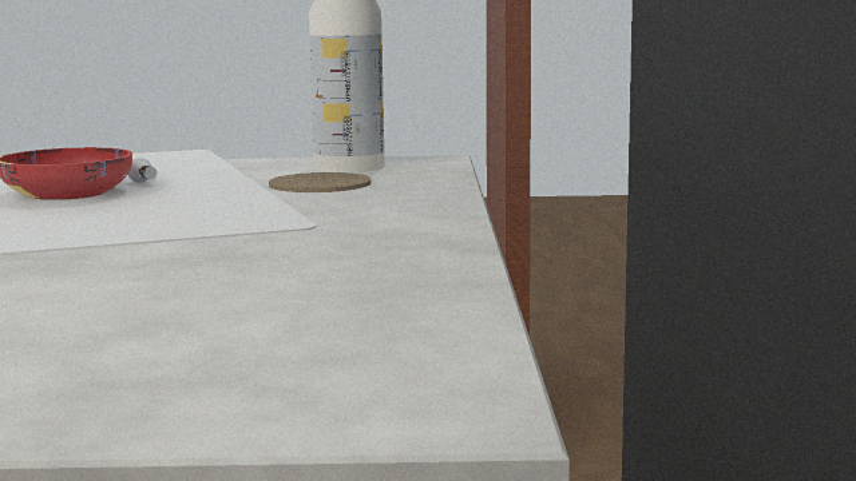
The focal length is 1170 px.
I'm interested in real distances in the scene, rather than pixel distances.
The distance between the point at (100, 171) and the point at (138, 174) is 8 cm.
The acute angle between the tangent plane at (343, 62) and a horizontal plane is 90 degrees.
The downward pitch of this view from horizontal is 12 degrees.
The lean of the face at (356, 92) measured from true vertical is 0 degrees.
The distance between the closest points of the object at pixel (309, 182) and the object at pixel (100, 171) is 12 cm.
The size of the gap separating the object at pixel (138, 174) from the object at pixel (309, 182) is 10 cm.
